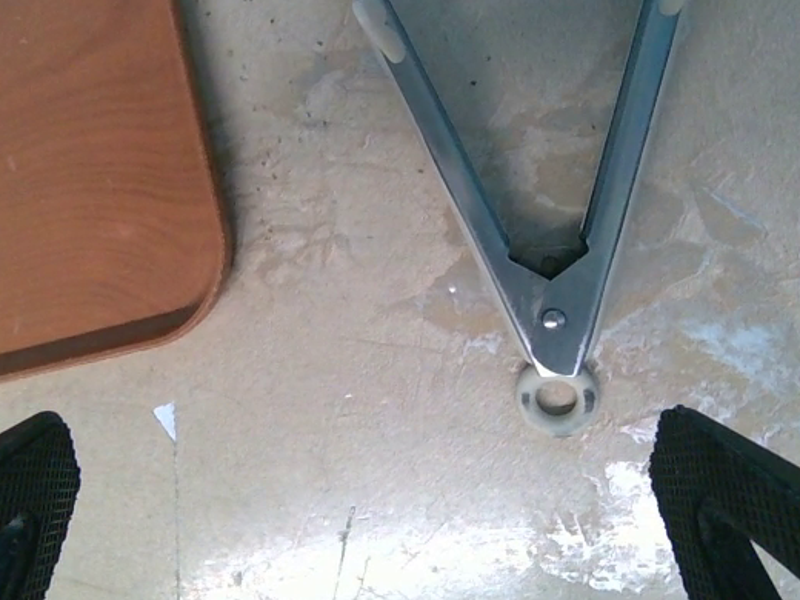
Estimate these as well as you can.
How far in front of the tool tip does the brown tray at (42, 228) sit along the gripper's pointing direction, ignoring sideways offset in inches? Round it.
For the fingertips to be even with the brown tray, the arm must advance 5 inches.
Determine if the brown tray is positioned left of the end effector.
Yes
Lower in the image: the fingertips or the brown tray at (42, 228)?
The fingertips are lower in the image.
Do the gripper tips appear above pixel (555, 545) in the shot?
Yes.
